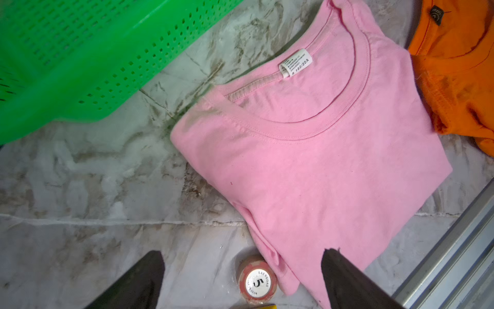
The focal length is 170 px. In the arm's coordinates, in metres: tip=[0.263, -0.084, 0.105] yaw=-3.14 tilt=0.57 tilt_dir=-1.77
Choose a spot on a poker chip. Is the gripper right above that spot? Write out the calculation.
Poker chip: at (257, 282)
Going straight down, the gripper lands at: (233, 217)
Error right in the picture: about 0.022 m
Error up in the picture: about -0.056 m
Picture right, in the arm's axes = (cos(yaw), sin(yaw)) = (cos(-3.14), sin(-3.14)) = (-1.000, -0.002)
Picture up, in the arm's axes = (-sin(yaw), cos(yaw)) = (0.002, -1.000)
Move = error right * picture right + error up * picture up = 0.022 * (-1.000, -0.002) + (-0.056) * (0.002, -1.000) = (-0.022, 0.056) m
Target = tip + move = (0.263, -0.084) + (-0.022, 0.056) = (0.241, -0.028) m
Length of the move = sqrt((-0.022)^2 + 0.056^2) = 0.060 m
Lined up (within 0.02 m)? 0.060 >= 0.02, so no
